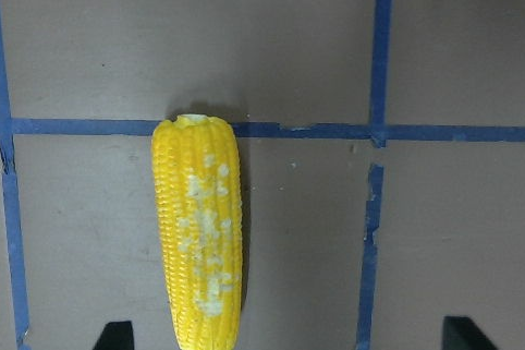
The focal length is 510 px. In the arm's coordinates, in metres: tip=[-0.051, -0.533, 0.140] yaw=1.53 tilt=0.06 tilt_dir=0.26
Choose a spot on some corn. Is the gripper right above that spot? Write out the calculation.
Corn: at (194, 148)
Where the gripper would land: (260, 190)
Error right in the image ≈ -0.039 m
Error up in the image ≈ 0.036 m
Image right, in the arm's axes = (cos(yaw), sin(yaw)) = (cos(1.53), sin(1.53)) = (0.041, 0.999)
Image up, in the arm's axes = (-sin(yaw), cos(yaw)) = (-0.999, 0.041)
Move = error right · image right + error up · image up = -0.039 · (0.041, 0.999) + 0.036 · (-0.999, 0.041) = (-0.038, -0.037) m
Goal = tip + move = (-0.051, -0.533) + (-0.038, -0.037) = (-0.089, -0.570) m
Distance to move = √((-0.038)² + (-0.037)²) = 0.053 m
Lined up (within 0.02 m)? 0.053 ≥ 0.02, so no
